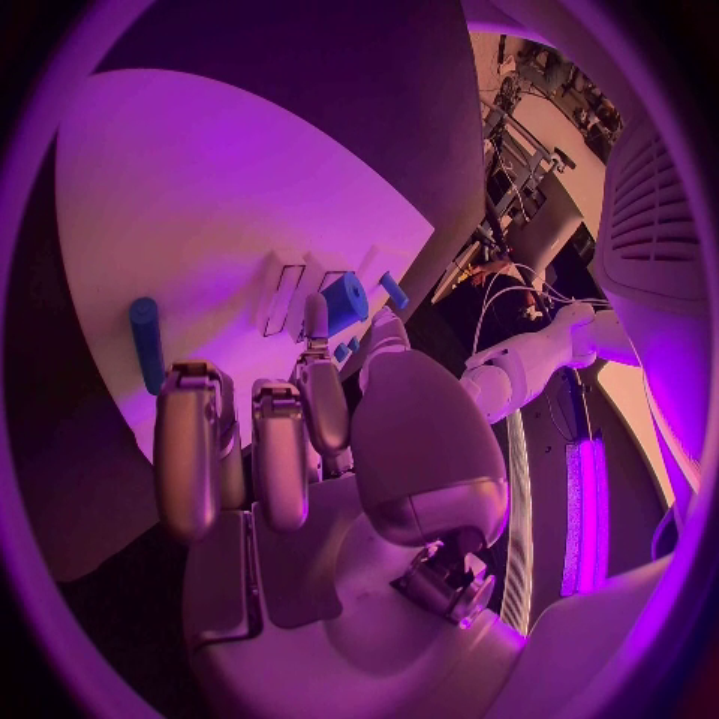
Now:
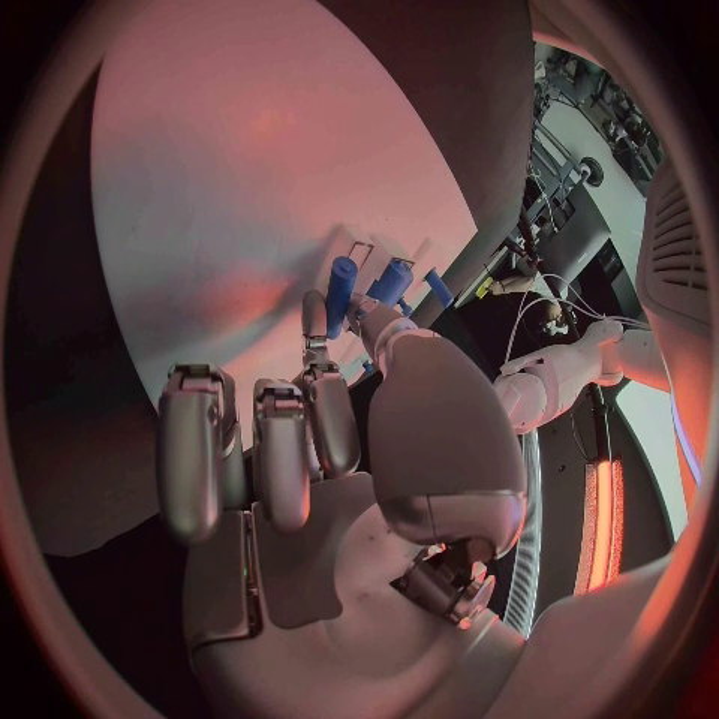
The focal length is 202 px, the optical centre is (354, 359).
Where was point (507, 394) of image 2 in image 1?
[472, 387]
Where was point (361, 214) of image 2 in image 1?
[291, 238]
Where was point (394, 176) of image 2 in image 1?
[319, 197]
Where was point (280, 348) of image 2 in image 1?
[236, 364]
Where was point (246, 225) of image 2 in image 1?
[184, 269]
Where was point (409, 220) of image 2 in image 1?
[347, 233]
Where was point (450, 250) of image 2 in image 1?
[404, 253]
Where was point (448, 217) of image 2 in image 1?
[394, 223]
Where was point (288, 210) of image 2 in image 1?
[218, 250]
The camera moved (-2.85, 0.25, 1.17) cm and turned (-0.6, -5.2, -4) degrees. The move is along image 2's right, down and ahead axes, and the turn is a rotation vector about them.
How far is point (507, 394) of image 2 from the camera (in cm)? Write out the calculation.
Same point in image 1: (472, 387)
Lens distortion: too large to triangulate
Depth: about 27.0 cm
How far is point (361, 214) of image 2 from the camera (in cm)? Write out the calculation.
Same point in image 1: (291, 238)
Lens distortion: too large to triangulate
Depth: about 10.5 cm
